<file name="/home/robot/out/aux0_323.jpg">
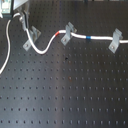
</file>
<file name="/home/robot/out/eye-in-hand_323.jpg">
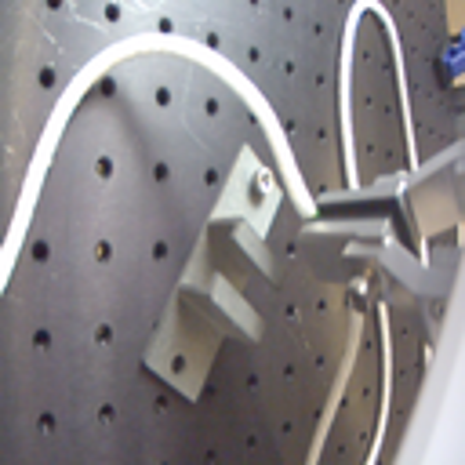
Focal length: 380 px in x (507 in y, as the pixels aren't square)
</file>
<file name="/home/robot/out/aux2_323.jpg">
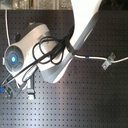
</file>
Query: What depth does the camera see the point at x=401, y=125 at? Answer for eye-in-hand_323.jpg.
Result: about 266 mm
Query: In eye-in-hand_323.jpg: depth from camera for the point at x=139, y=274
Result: about 153 mm
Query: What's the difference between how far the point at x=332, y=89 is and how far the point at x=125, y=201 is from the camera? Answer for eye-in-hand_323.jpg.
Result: about 72 mm
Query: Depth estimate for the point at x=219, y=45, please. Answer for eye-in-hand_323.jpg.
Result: about 174 mm
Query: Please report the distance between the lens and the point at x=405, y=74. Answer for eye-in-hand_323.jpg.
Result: about 271 mm
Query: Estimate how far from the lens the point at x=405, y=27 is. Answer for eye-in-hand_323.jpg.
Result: about 275 mm
